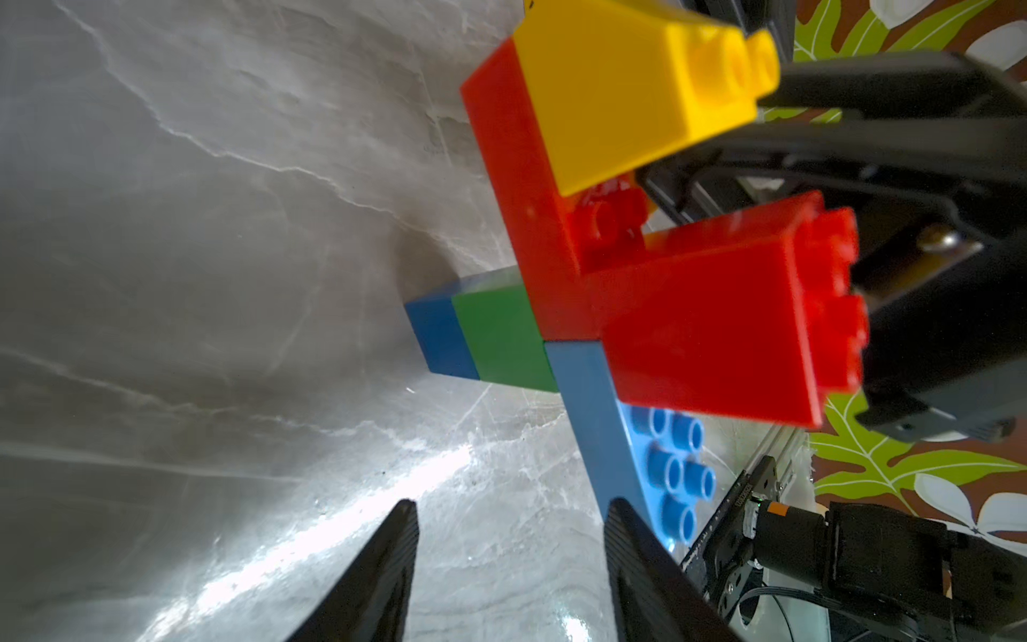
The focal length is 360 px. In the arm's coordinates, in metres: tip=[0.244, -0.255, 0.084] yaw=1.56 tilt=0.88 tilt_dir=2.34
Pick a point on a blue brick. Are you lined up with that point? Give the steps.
Blue brick: at (640, 446)
Spot straight below the gripper: (396, 462)
Gap right in the picture ≈ 0.026 m
Gap up in the picture ≈ 0.018 m
Picture right, in the arm's axes = (cos(yaw), sin(yaw)) = (cos(1.56), sin(1.56)) = (0.011, 1.000)
Picture up, in the arm's axes = (-sin(yaw), cos(yaw)) = (-1.000, 0.011)
Move = gap right * picture right + gap up * picture up = 0.026 * (0.011, 1.000) + 0.018 * (-1.000, 0.011) = (-0.018, 0.026) m
Goal = tip + move = (0.244, -0.255) + (-0.018, 0.026) = (0.226, -0.229) m
Distance to move = sqrt((-0.018)^2 + 0.026^2) = 0.032 m
Lined up (within 0.02 m)? 0.032 >= 0.02, so no
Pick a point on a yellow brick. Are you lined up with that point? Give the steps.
Yellow brick: at (643, 76)
Spot straight below the gripper: (396, 462)
Gap right in the picture ≈ -0.016 m (as if seen from straight overhead; perspective puts the point's pixel right of the landing spot)
Gap up in the picture ≈ 0.081 m
Picture right, in the arm's axes = (cos(yaw), sin(yaw)) = (cos(1.56), sin(1.56)) = (0.011, 1.000)
Picture up, in the arm's axes = (-sin(yaw), cos(yaw)) = (-1.000, 0.011)
Move = gap right * picture right + gap up * picture up = -0.016 * (0.011, 1.000) + 0.081 * (-1.000, 0.011) = (-0.081, -0.015) m
Goal = tip + move = (0.244, -0.255) + (-0.081, -0.015) = (0.163, -0.270) m
Distance to move = sqrt((-0.081)^2 + (-0.015)^2) = 0.082 m
Lined up (within 0.02 m)? 0.082 >= 0.02, so no
